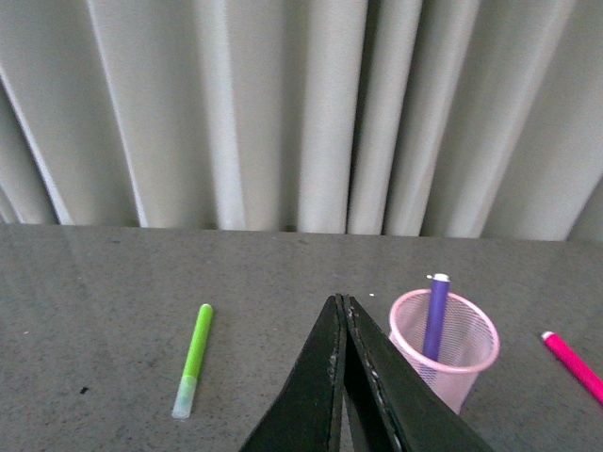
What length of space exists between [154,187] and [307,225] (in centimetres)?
24.4

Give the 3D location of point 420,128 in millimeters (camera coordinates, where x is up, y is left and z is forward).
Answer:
(140, -162, 511)

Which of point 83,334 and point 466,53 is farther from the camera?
point 466,53

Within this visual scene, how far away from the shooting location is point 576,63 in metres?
0.496

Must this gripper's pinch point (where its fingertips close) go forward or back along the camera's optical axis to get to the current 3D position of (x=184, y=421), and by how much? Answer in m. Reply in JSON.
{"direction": "forward", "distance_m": 0.238}

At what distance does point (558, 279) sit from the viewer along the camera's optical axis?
547mm

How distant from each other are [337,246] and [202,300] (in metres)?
0.224

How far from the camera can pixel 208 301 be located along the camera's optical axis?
471mm

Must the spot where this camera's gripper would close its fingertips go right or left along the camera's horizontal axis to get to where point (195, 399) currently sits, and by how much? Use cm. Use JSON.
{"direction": "left", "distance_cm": 11.0}

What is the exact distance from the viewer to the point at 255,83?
18.78 inches

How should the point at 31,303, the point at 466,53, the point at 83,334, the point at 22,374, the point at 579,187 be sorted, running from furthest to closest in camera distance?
the point at 579,187 > the point at 466,53 > the point at 31,303 > the point at 83,334 > the point at 22,374

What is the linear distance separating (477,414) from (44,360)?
17.35 inches

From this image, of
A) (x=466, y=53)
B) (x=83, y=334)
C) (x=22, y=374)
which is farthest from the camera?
(x=466, y=53)

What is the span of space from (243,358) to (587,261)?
21.86 inches

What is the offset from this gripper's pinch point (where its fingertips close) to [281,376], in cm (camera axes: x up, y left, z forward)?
(-12.7, 2.9, 28.4)

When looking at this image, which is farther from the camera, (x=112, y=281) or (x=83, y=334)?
(x=112, y=281)

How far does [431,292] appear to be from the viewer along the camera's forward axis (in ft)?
1.146

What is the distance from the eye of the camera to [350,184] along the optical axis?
587 millimetres

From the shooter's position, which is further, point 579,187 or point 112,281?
point 579,187

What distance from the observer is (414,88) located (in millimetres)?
495

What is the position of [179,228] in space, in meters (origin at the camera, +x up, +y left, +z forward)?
(0.005, 0.201, 0.619)

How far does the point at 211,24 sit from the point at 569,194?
1.885 ft

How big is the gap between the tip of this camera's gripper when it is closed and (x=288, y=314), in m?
0.369

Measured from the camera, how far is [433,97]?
0.480m

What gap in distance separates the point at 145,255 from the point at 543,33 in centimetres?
58.6

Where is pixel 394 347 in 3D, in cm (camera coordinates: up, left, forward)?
(-2.4, -1.9, 7.7)

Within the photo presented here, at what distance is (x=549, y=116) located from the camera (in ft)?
1.769
